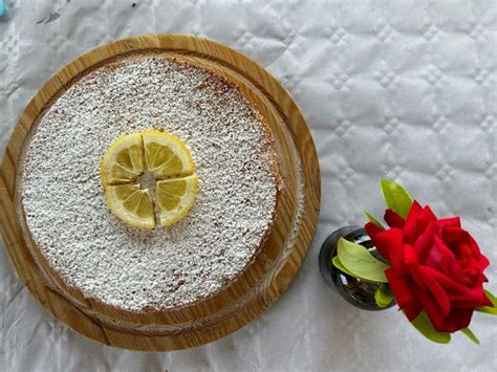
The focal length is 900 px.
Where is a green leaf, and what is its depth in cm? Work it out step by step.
Pixel: (361, 262)
Edge pixels: (338, 244), (387, 281)
Size in the image = √((387 - 338)² + (281 - 244)²) = 61 px
Actual size ≈ 5.0 cm
Depth = focal length · actual size / size in the image = 900 · 5.0 / 61 = 73.8 cm
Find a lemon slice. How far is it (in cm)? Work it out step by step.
Pixel: (175, 198)
Edge pixels: (160, 223), (191, 175)
Size in the image = √((191 - 160)² + (223 - 175)²) = 57 px
Actual size ≈ 4.8 cm
Depth = focal length · actual size / size in the image = 900 · 4.8 / 57 = 75.8 cm
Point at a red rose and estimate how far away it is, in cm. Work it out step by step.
Pixel: (432, 267)
Edge pixels: (389, 210), (470, 320)
Size in the image = √((470 - 389)² + (320 - 210)²) = 137 px
Actual size ≈ 10.5 cm
Depth = focal length · actual size / size in the image = 900 · 10.5 / 137 = 69.0 cm
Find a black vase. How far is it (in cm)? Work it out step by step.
Pixel: (345, 280)
Edge pixels: (335, 232), (365, 309)
Size in the image = √((365 - 335)² + (309 - 232)²) = 83 px
Actual size ≈ 7.3 cm
Depth = focal length · actual size / size in the image = 900 · 7.3 / 83 = 79.2 cm
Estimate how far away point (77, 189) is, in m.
0.77
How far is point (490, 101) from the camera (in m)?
0.83
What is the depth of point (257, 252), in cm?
76.6
